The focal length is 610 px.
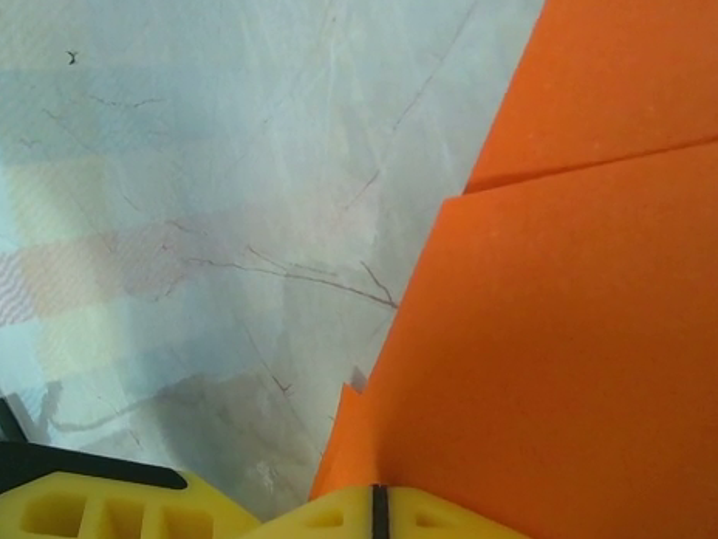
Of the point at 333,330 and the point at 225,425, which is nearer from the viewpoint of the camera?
the point at 333,330

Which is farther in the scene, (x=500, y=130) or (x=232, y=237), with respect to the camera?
(x=232, y=237)

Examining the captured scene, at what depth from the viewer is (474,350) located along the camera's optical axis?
0.069 m

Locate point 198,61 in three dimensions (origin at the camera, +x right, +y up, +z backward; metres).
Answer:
(-0.028, 0.037, -0.109)

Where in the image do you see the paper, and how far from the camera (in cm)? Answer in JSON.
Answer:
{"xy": [659, 353], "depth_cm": 5.3}

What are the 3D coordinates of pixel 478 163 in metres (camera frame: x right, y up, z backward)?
(0.013, 0.011, -0.066)

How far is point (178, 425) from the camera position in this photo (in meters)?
0.164

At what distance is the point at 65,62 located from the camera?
0.163 metres

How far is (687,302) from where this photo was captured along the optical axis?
0.164 ft

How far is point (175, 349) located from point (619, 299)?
12.1cm

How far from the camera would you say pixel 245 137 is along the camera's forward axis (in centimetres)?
10.3

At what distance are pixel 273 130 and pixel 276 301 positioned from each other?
30 mm

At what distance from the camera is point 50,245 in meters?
0.224

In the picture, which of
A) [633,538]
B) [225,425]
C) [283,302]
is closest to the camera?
[633,538]

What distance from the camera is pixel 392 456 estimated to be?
0.277 ft

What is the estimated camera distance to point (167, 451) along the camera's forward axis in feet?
0.580

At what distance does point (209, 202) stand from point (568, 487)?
0.274 feet

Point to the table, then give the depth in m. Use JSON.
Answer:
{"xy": [242, 106], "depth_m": 0.102}

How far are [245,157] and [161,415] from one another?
9.9cm
